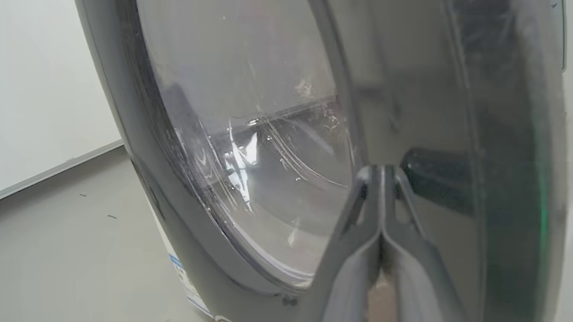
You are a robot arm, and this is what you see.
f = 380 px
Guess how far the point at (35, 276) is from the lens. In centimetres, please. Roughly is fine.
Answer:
84 centimetres, roughly.
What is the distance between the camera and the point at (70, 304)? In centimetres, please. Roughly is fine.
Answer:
About 76 centimetres.
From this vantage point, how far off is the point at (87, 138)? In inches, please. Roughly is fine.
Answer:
Depth: 43 inches.
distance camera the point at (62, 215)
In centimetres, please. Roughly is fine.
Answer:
102 centimetres from the camera.
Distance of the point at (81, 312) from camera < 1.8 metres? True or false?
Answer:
true
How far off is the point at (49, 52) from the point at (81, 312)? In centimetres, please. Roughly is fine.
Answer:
Approximately 58 centimetres.
